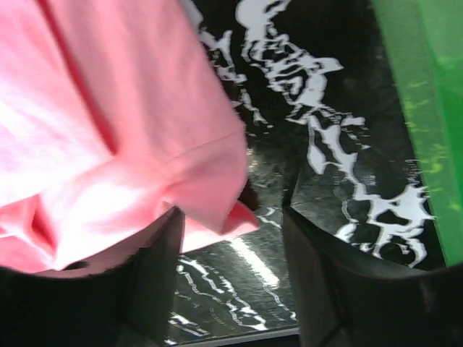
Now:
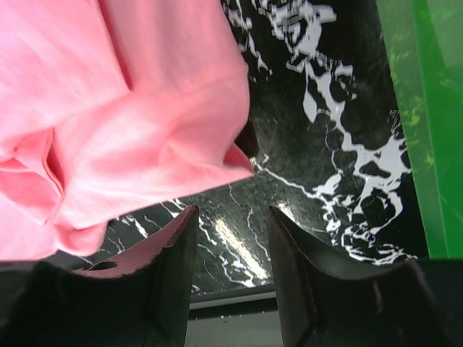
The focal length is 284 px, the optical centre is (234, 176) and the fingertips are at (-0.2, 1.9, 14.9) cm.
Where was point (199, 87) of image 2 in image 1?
[190, 148]
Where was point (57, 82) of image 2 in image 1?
[31, 154]
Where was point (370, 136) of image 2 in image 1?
[386, 185]
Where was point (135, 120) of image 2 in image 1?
[122, 183]
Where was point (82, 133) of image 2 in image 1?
[67, 196]
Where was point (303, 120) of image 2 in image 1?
[309, 172]
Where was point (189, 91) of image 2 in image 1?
[179, 153]
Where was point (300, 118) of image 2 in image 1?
[306, 171]
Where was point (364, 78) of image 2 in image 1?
[376, 128]
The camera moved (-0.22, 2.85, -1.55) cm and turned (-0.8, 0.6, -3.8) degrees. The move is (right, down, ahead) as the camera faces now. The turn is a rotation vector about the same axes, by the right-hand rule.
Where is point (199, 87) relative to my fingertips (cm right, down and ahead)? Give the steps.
In image 1: (190, 148)
Lens distortion: small
Corrected for the turn = (190, 148) rotated by (0.8, -0.6, 3.8) degrees = (189, 141)
Shift in y = 141 - 87 = 54 px
Pixels from centre = 141 - 176 = -35 px
Depth = (focal length * move down - pixels from centre * move ahead) / shift = (284 * 2.85 - (-35) * (-1.55)) / 54 = (809.4 - 54.25) / 54 = 755.15 / 54 = 14.0 cm
Right of the camera = (x - centre x) * depth / focal length = (199 - 234) * 14.0 / 284 = -1.7 cm
Down from the camera = (y - centre y) * depth / focal length = (87 - 176) * 14.0 / 284 = -4.4 cm
Offset = (right, down, depth) - fingertips = (-1.7, -4.4, 14.0) - (-0.2, 1.9, 14.9) = (-1.5, -6.3, -0.9) cm
If I closed now, would that point be between the fingertips? no
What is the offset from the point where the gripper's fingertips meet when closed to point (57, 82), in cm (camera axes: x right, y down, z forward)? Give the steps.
In image 1: (31, 154)
Lens distortion: small
Corrected for the turn = (31, 154) rotated by (0.8, -0.6, 3.8) degrees = (28, 136)
Shift in y = 136 - 82 = 54 px
Pixels from centre = 136 - 176 = -40 px
Depth = (focal length * move down - pixels from centre * move ahead) / shift = (284 * 2.85 - (-40) * (-1.55)) / 54 = (809.4 - 62) / 54 = 747.4 / 54 = 13.8 cm
Right of the camera = (x - centre x) * depth / focal length = (57 - 234) * 13.8 / 284 = -8.6 cm
Down from the camera = (y - centre y) * depth / focal length = (82 - 176) * 13.8 / 284 = -4.6 cm
Offset = (right, down, depth) - fingertips = (-8.6, -4.6, 13.8) - (-0.2, 1.9, 14.9) = (-8.4, -6.5, -1.1) cm
If I closed now, would that point be between the fingertips? no
